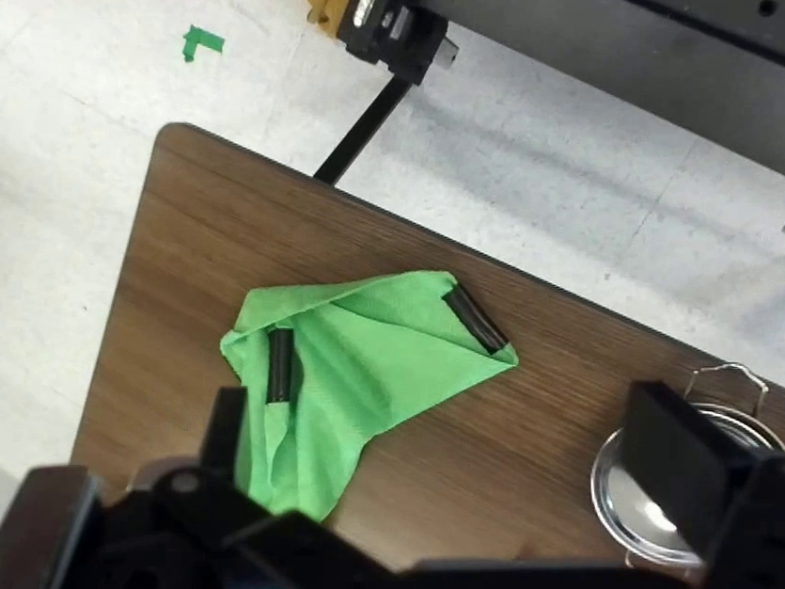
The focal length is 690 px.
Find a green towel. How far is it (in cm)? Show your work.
Position in the image: (387, 353)
Edge pixels: (273, 288), (386, 430)
Span in the image = sqrt((386 - 273)^2 + (430 - 288)^2) = 181 px
Actual span: about 12.6 cm
Depth = focal length * actual span / span in the image = 690 * 12.6 / 181 = 48.0 cm
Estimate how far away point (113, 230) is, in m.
1.35
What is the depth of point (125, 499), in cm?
12.1
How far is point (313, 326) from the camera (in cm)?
47.4
